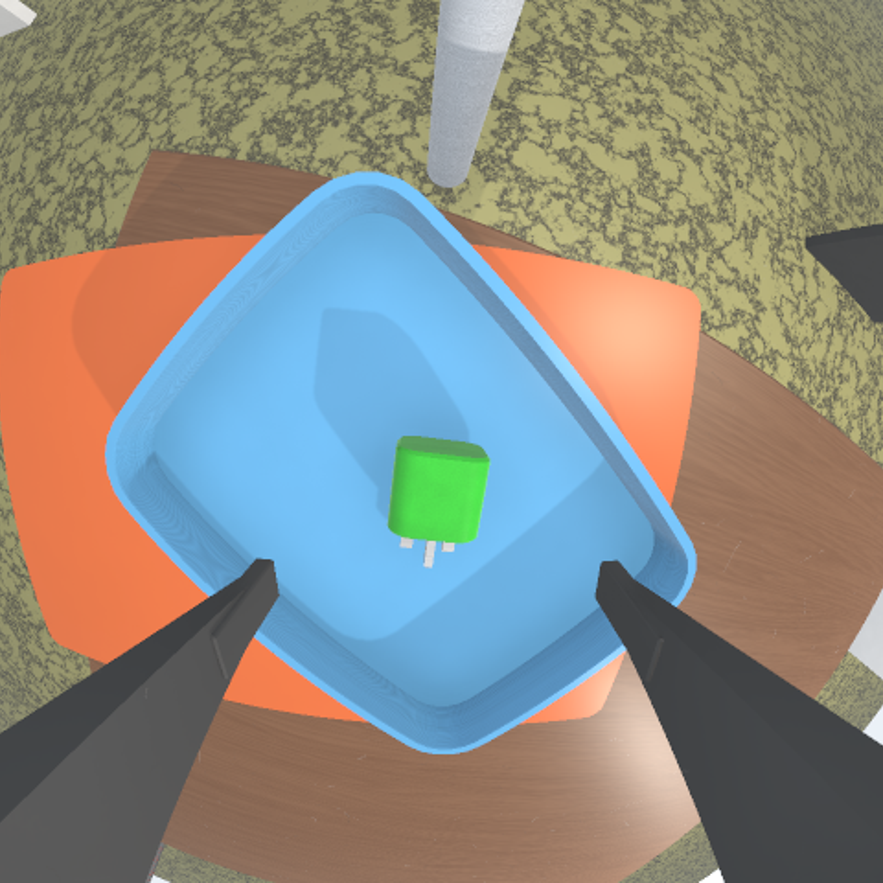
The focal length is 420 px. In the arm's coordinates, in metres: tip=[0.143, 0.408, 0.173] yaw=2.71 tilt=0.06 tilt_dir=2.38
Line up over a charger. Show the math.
Charger: pixel (436, 492)
Going straight down, the gripper lands at: (427, 479)
Offset right in the image ≈ 0.004 m
Offset up in the image ≈ -0.006 m
Image right, in the arm's axes = (cos(yaw), sin(yaw)) = (cos(2.71), sin(2.71)) = (-0.908, 0.418)
Image up, in the arm's axes = (-sin(yaw), cos(yaw)) = (-0.418, -0.908)
Move = offset right * image right + offset up * image up = 0.004 * (-0.908, 0.418) + (-0.006) * (-0.418, -0.908) = (-0.001, 0.007) m
Goal = tip + move = (0.143, 0.408) + (-0.001, 0.007) = (0.142, 0.415) m
Length of the move = sqrt((-0.001)^2 + 0.007^2) = 0.007 m
Lined up already (within 0.02 m)? 0.007 < 0.02, so yes
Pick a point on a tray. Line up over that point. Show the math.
Tray: pixel (315, 453)
Going straight down, the gripper lands at: (427, 479)
Offset right in the image ≈ -0.057 m
Offset up in the image ≈ 0.002 m
Image right, in the arm's axes = (cos(yaw), sin(yaw)) = (cos(2.71), sin(2.71)) = (-0.908, 0.418)
Image up, in the arm's axes = (-sin(yaw), cos(yaw)) = (-0.418, -0.908)
Move = offset right * image right + offset up * image up = -0.057 * (-0.908, 0.418) + 0.002 * (-0.418, -0.908) = (0.051, -0.026) m
Goal = tip + move = (0.143, 0.408) + (0.051, -0.026) = (0.194, 0.382) m
Length of the move = sqrt(0.051^2 + (-0.026)^2) = 0.057 m
Lined up already (within 0.02 m)? 0.057 >= 0.02, so no
